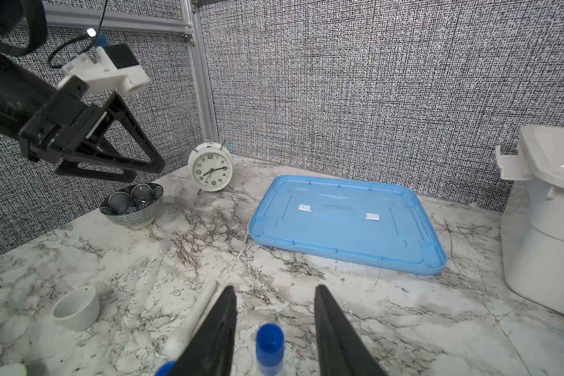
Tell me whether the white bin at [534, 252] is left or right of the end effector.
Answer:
right
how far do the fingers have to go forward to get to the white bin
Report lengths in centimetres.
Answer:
13.3 centimetres
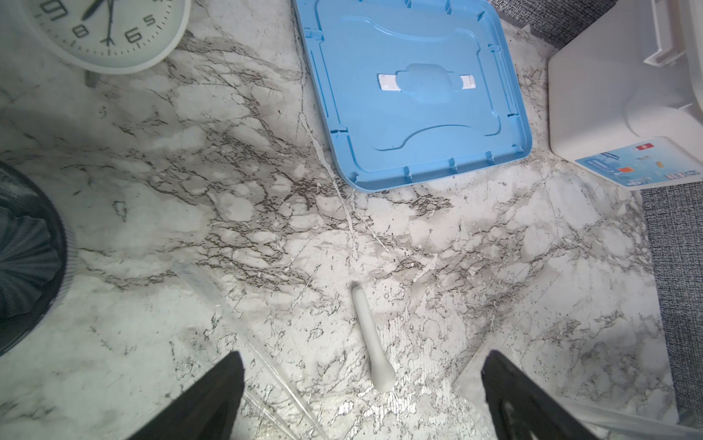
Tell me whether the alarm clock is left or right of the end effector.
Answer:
left
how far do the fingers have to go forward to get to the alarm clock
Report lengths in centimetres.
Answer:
15.6 centimetres
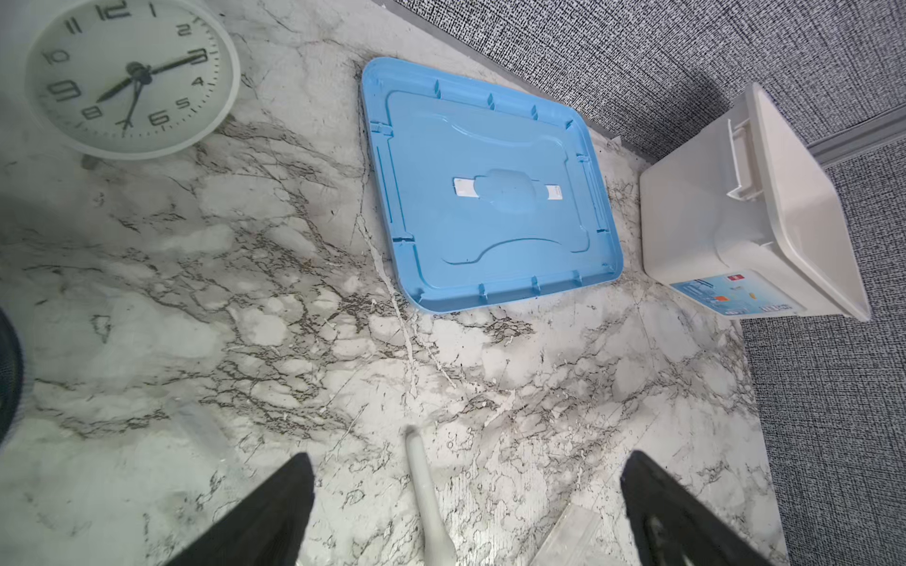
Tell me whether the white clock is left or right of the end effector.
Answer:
left
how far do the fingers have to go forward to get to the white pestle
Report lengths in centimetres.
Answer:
7.3 centimetres
